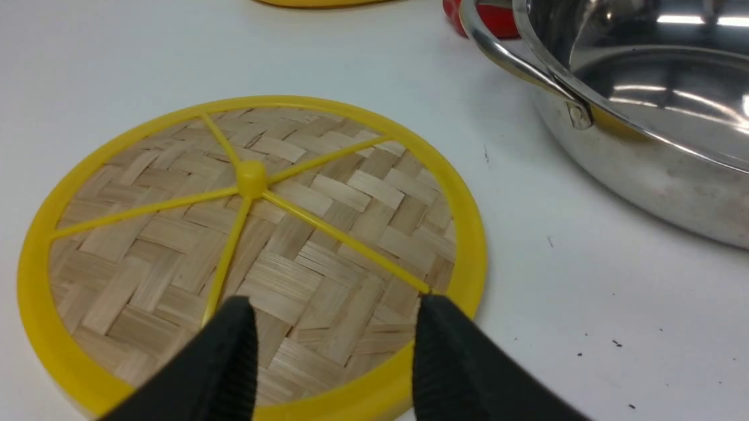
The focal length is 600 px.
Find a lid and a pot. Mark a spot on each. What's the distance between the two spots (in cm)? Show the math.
Lid: pixel (267, 198), depth ≈ 28.2 cm
Pot: pixel (629, 6), depth ≈ 41.2 cm
Gap in the image plane ≈ 26.7 cm
Depth gap = 41.2 - 28.2 = 13.0 cm
Distance = √(gap in the image plane² + depth gap²) = √(26.7² + 13.0²) = 29.7 cm
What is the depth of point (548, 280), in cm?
29.0
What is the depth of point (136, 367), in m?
0.235
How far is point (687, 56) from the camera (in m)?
0.408
